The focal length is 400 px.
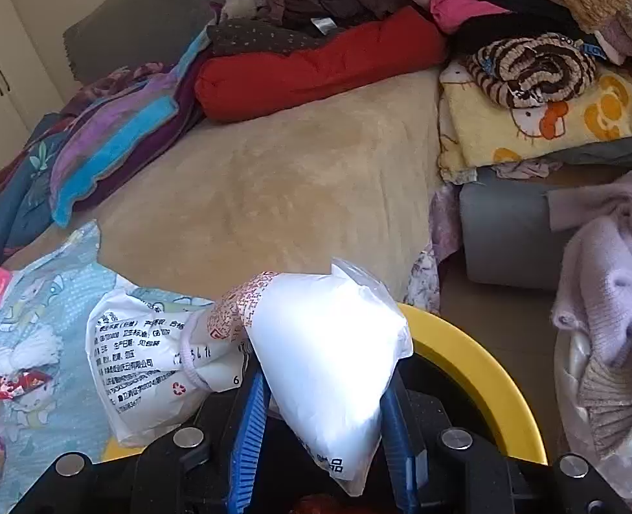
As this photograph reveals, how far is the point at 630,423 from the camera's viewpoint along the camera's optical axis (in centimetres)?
23.1

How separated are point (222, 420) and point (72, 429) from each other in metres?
0.310

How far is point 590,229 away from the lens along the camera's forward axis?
36.9cm

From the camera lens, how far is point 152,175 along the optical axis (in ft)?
2.442

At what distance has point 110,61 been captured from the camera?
1696 millimetres

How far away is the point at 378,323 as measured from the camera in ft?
0.344

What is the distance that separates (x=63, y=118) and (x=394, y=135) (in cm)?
130.8

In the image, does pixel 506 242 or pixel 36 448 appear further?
pixel 506 242

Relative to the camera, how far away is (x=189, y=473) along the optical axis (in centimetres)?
6.9

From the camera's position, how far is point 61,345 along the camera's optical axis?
38.6 cm

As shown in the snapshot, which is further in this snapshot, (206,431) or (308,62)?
(308,62)

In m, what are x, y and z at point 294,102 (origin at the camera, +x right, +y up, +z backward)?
(-0.041, 0.288, -0.702)

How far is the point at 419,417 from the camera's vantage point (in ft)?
0.273

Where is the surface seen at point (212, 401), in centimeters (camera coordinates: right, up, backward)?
(-2.6, -3.6, -9.2)

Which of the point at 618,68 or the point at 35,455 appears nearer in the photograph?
the point at 35,455

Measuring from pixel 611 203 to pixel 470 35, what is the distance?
1.198ft

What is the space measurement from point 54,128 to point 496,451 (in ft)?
5.332

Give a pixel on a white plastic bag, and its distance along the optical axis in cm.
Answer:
(325, 357), 9.7 cm
